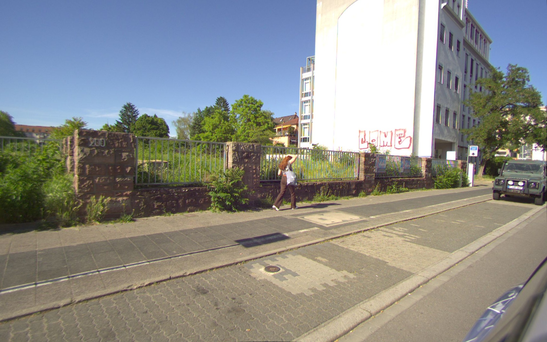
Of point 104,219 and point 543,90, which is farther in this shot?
point 543,90

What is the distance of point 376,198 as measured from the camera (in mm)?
11487

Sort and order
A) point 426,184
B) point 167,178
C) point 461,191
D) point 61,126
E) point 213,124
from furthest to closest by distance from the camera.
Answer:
point 213,124 → point 61,126 → point 426,184 → point 461,191 → point 167,178

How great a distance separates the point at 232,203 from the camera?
7.58 meters

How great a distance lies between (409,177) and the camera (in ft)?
49.7

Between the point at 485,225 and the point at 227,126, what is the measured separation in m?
57.7

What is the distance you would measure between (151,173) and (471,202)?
12.0 m

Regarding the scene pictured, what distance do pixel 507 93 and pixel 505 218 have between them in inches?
897

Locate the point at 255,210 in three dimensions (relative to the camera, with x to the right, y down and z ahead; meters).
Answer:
(-0.38, 1.12, 7.71)

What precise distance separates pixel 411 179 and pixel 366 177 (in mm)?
4537

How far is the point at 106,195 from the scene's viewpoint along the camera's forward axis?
19.2ft

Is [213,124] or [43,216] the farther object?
[213,124]

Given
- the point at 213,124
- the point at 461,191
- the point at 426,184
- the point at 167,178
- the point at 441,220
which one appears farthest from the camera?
the point at 213,124

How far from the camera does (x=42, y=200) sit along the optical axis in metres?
5.38

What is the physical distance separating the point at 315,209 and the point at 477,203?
805 centimetres

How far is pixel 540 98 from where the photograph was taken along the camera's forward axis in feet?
81.3

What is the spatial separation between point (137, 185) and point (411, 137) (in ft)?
81.7

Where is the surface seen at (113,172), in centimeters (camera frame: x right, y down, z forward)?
(-327, 9, 592)

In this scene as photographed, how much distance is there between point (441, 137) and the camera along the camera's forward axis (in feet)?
87.2

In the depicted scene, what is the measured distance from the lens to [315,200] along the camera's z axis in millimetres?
9949

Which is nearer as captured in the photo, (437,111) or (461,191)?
(461,191)

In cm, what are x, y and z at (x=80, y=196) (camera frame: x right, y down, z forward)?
(-374, 55, 557)

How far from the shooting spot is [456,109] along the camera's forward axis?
28916mm
